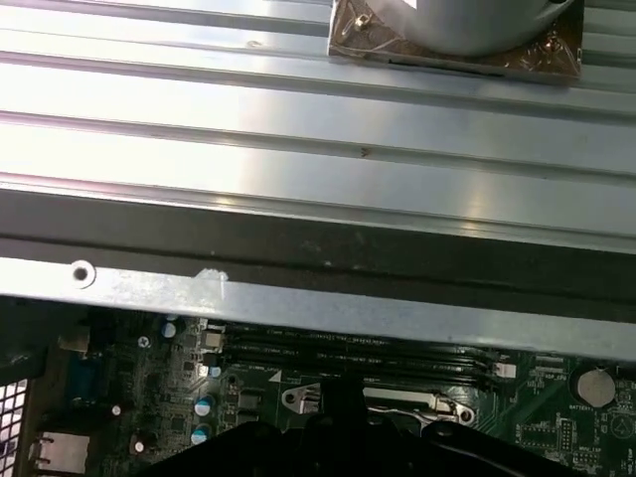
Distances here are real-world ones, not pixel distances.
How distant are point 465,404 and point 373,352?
0.06m

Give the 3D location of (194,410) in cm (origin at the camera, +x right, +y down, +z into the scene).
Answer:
(-6.5, 9.0, 20.9)

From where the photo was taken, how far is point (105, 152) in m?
0.24

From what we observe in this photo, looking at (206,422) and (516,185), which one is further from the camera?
(516,185)

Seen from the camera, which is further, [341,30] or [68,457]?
[341,30]

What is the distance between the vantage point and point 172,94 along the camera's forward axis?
251 mm

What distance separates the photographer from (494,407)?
0.21m

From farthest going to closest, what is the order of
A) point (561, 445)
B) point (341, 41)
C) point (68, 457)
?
point (341, 41) → point (561, 445) → point (68, 457)

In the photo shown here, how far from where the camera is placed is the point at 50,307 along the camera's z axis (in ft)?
0.47

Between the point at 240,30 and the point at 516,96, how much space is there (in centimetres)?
18.4

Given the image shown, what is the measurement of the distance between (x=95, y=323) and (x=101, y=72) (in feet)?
0.53

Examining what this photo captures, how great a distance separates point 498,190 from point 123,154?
236 mm

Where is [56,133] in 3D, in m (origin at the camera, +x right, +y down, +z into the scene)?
(-0.164, -0.069, 0.246)

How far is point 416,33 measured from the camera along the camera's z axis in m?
0.24

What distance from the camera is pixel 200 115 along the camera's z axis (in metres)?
0.25

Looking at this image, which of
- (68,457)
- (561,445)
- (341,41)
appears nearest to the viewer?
(68,457)

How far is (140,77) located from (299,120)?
107 mm

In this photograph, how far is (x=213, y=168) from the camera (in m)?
0.25

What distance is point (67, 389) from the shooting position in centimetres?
19.8

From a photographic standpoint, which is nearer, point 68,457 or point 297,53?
point 68,457

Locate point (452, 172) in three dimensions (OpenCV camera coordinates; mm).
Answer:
(87, -45, 249)

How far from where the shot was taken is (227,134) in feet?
0.82

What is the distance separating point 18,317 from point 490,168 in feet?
0.83
